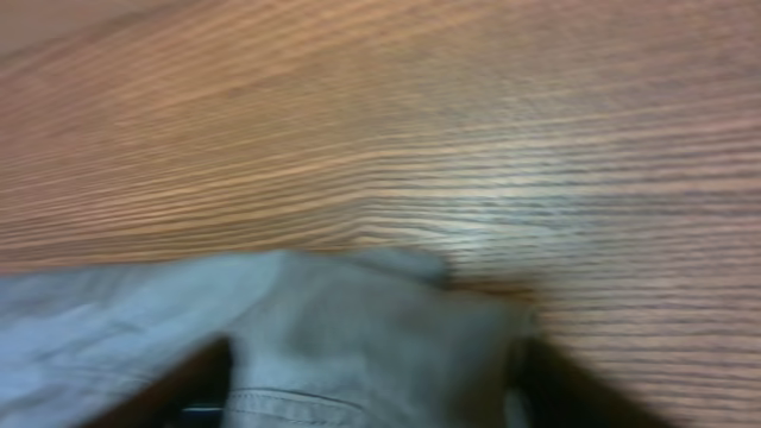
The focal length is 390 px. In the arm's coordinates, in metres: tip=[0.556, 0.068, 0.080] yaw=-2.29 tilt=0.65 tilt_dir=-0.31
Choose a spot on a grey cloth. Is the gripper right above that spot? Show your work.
Grey cloth: at (371, 350)
Where the gripper would land: (427, 321)
Error right in the picture ≈ -0.026 m
Error up in the picture ≈ -0.013 m
Picture right, in the arm's axes = (cos(yaw), sin(yaw)) = (cos(-2.29), sin(-2.29)) = (-0.659, -0.752)
Picture up, in the arm's axes = (-sin(yaw), cos(yaw)) = (0.752, -0.659)
Move = error right × picture right + error up × picture up = -0.026 × (-0.659, -0.752) + (-0.013) × (0.752, -0.659) = (0.007, 0.028) m
Goal = tip + move = (0.556, 0.068) + (0.007, 0.028) = (0.563, 0.096) m
Length of the move = √(0.007² + 0.028²) = 0.029 m
Lined up (within 0.02 m)? 0.029 ≥ 0.02, so no
